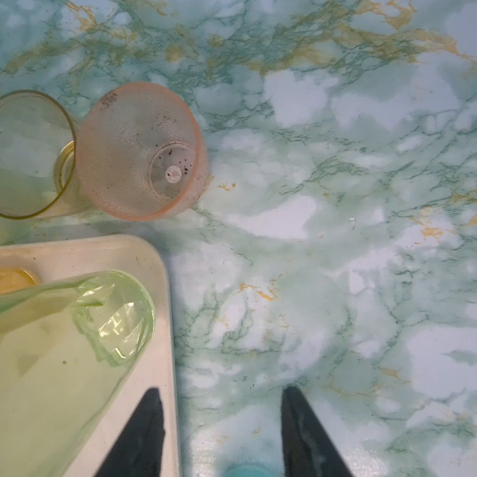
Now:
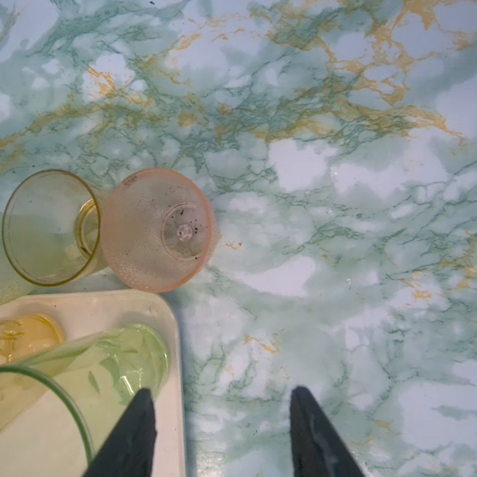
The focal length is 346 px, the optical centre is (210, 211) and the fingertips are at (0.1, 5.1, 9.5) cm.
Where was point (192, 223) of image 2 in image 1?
[181, 163]
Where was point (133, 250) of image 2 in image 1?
[116, 186]
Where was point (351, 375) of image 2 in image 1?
[356, 321]
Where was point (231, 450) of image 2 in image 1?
[226, 405]
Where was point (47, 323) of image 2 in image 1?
[25, 275]
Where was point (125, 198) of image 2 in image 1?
[105, 123]
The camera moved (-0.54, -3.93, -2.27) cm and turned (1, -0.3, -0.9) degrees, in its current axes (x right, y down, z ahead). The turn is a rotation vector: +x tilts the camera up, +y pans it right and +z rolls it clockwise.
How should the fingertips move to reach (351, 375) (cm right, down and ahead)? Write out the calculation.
In image 1: (356, 321)
Lens distortion: small, but non-square pixels can throw off triangulation
Estimated depth ≈ 26.6 cm
Right of the camera ≈ 10.8 cm
Down from the camera ≈ 11.8 cm
From the fingertips = (right, down, depth) - fingertips = (10.8, 11.8, 26.6) - (0.1, 5.1, 9.5) = (10.7, 6.7, 17.1) cm
Between the fingers? no
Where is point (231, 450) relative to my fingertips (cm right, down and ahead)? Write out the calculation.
In image 1: (226, 405)
Lens distortion: small, but non-square pixels can throw off triangulation
Estimated depth ≈ 27.4 cm
Right of the camera ≈ 1.6 cm
Down from the camera ≈ 17.7 cm
From the fingertips = (right, down, depth) - fingertips = (1.6, 17.7, 27.4) - (0.1, 5.1, 9.5) = (1.5, 12.6, 17.9) cm
Between the fingers? no
